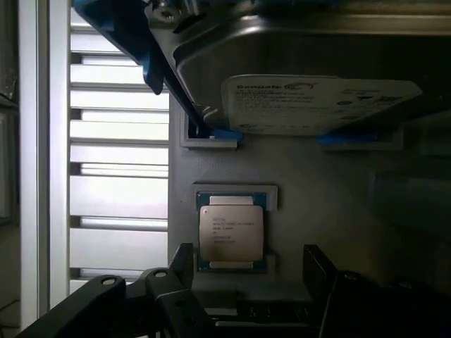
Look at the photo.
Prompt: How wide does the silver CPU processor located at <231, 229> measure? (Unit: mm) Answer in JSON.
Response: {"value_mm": 42}

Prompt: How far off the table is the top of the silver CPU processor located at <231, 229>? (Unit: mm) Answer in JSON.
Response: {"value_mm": 16}

